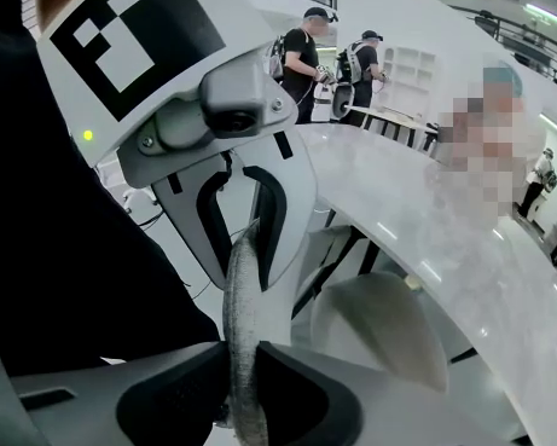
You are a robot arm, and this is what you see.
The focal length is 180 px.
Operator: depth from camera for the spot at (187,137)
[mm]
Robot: It's roughly 113 millimetres from the lens.
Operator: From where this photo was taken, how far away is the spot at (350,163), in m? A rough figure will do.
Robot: I'd say 0.45 metres.
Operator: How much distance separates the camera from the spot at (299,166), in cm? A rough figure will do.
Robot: Close to 13 centimetres.
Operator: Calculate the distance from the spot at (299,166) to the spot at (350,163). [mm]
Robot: Estimated: 380 millimetres.
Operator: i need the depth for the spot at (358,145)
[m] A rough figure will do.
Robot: Somewhere near 0.60 metres.
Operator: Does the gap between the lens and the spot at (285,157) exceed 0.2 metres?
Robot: Nope
